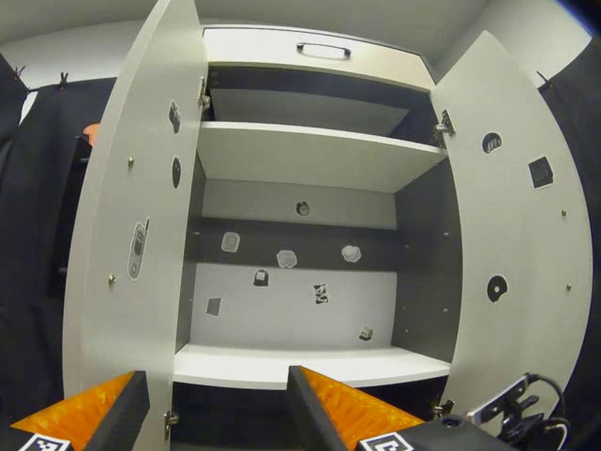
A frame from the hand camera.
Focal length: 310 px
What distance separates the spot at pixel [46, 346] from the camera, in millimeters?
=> It's roughly 642 millimeters from the lens.
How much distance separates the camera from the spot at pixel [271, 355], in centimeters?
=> Approximately 55.8 centimeters.
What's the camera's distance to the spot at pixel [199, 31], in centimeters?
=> Somewhere near 40.2 centimeters.
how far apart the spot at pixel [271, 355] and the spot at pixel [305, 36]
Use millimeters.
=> Somewhere around 801 millimeters.
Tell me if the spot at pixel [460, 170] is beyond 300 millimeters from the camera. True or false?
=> True.
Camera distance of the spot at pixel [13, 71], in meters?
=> It's 0.578 meters away.
